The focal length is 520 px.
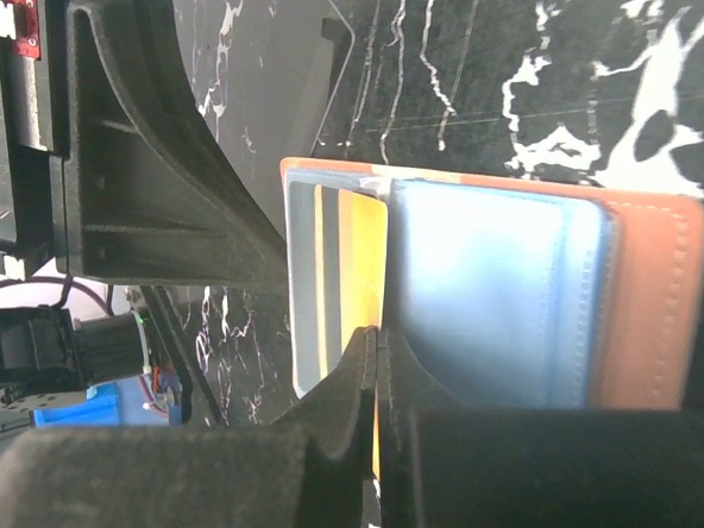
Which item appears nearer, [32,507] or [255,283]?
[32,507]

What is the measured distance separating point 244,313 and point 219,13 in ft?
0.51

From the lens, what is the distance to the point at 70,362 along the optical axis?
45.0 centimetres

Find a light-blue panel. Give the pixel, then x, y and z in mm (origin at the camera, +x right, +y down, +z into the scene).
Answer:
[488, 289], at (32, 6, 120)

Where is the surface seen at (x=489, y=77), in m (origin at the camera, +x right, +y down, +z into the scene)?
(0.033, -0.045, 0.122)

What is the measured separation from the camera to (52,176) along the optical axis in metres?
0.18

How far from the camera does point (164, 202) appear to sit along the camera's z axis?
0.643 feet

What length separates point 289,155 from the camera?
0.717ft

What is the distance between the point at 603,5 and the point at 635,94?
0.74 inches

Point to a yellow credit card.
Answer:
(360,253)

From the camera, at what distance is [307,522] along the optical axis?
38mm

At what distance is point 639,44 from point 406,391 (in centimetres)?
7.7

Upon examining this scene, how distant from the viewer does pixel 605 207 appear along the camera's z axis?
0.10 m

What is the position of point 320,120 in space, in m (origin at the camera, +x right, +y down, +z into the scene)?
(-0.011, -0.053, 0.193)

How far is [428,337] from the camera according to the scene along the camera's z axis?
0.454 ft

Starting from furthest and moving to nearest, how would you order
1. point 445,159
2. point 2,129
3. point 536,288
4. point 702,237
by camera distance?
point 2,129 → point 445,159 → point 536,288 → point 702,237

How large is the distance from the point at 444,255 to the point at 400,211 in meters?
0.02

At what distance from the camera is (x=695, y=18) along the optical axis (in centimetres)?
8.3

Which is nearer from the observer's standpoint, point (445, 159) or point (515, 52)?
point (515, 52)
